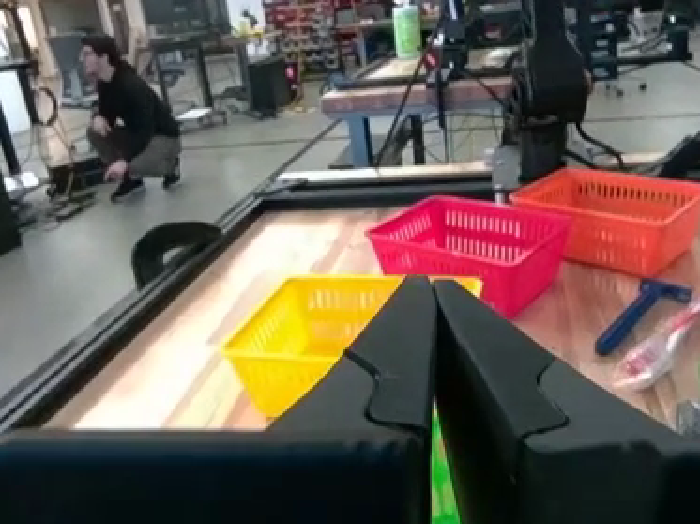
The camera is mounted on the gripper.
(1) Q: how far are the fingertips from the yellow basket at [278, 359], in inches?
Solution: Approximately 11 inches.
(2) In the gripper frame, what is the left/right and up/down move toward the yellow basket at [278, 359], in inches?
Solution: 3 inches to the left; 6 inches down.
